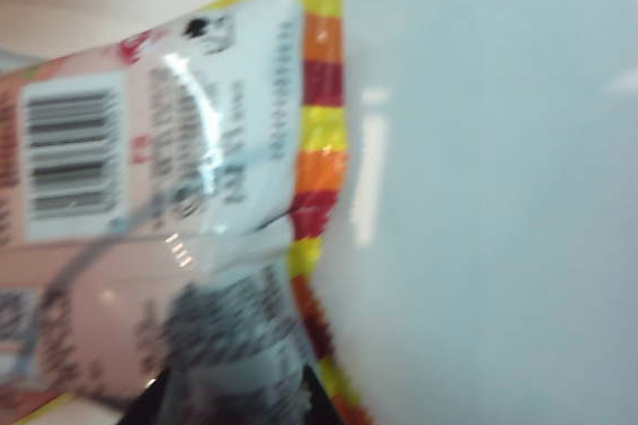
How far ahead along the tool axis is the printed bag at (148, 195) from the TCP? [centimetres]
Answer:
3.3 cm in the pointing direction.
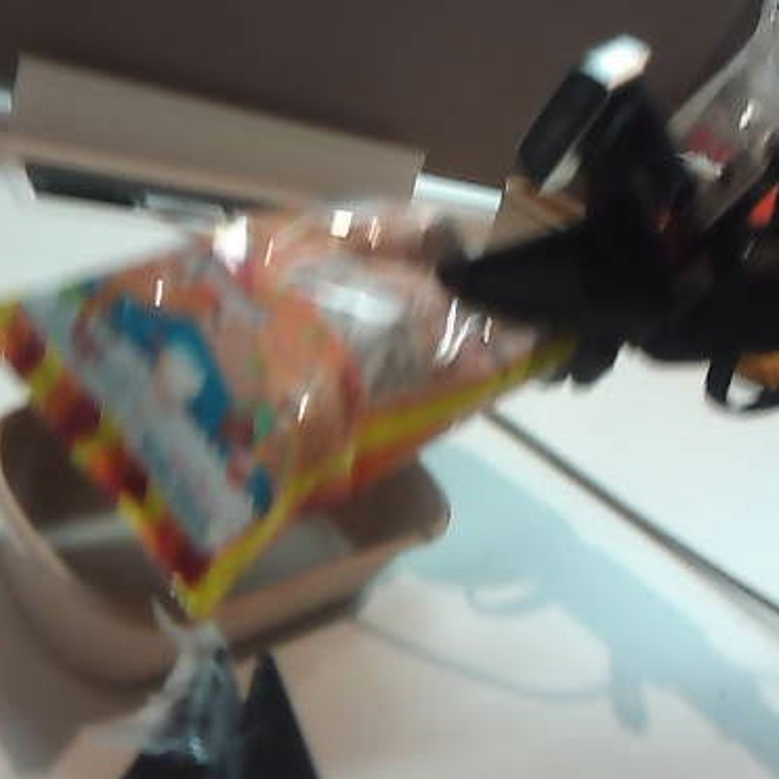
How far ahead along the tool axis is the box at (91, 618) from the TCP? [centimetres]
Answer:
14.2 cm in the pointing direction.
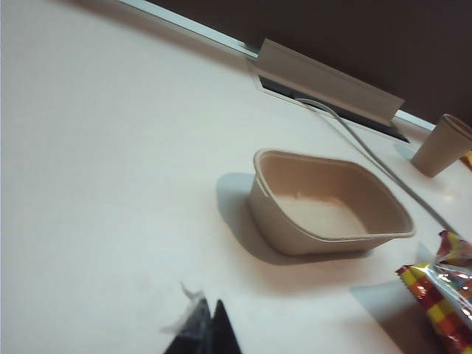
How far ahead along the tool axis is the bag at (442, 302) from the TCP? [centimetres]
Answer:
12.4 cm in the pointing direction.
